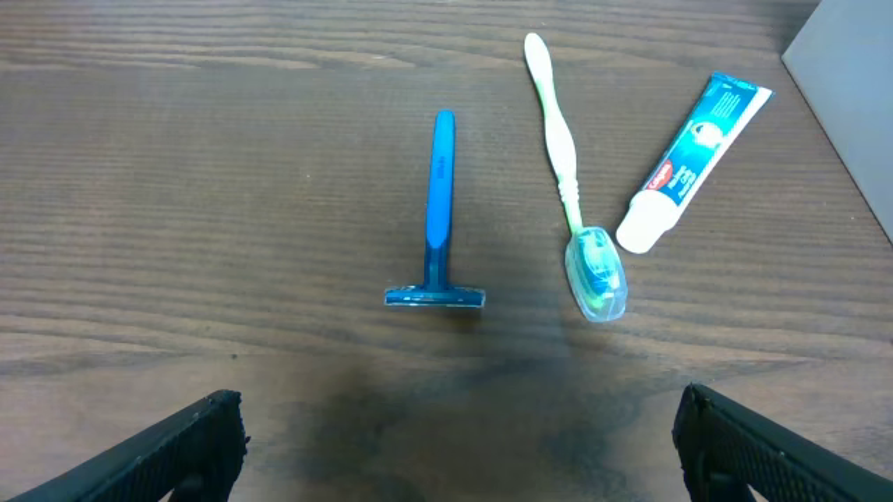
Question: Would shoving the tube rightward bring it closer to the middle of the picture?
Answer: no

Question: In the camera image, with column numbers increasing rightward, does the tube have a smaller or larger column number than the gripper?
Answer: larger

